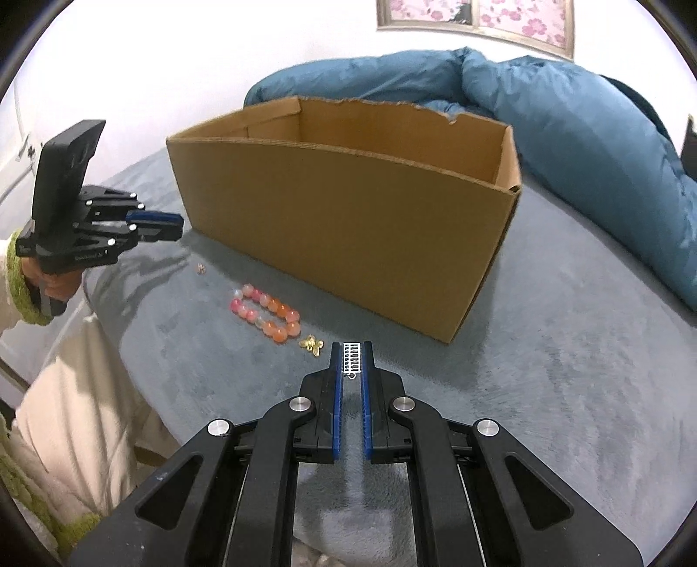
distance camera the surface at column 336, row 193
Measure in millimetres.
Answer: 120 millimetres.
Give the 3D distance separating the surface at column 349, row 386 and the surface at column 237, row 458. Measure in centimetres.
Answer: 8.8 centimetres.
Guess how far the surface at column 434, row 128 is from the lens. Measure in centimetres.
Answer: 23.9 centimetres.
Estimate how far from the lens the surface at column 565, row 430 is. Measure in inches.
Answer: 4.5 inches.
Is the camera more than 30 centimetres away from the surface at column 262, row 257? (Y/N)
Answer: N.
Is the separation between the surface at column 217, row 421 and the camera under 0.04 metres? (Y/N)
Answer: N.
